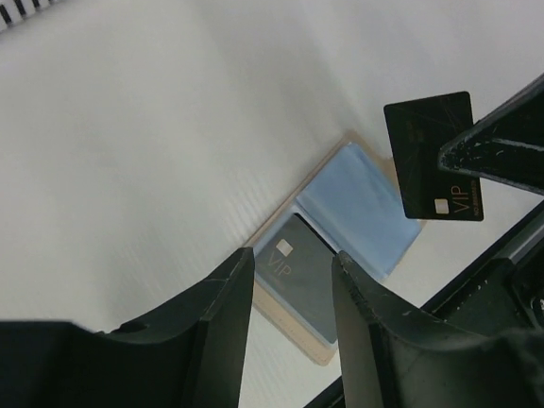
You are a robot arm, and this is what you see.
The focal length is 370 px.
Query: For this image, is the camera closer to the point at column 434, row 216 or not, when compared with the point at column 365, row 104? Yes or no?
Result: yes
Query: Please report the distance between the lens and the point at column 371, row 389. (in metres) Tell me briefly.
Result: It's 0.071m away.
Query: Distance of the point at column 175, row 284 from the lens? (in metres) Tell me briefly.
Result: Looks like 0.244m.
Query: Tell me the distance from the viewpoint to the point at column 378, row 381. (in metres) Tell me briefly.
Result: Its depth is about 0.065m.
Query: Let me know the depth of the point at column 139, row 297. (in metres) Tell me briefly.
Result: 0.236m from the camera.
Query: Estimate the true distance between the point at column 371, row 389 and the point at column 378, row 381. (in metres) Tell me briefly.
Result: roughly 0.007m
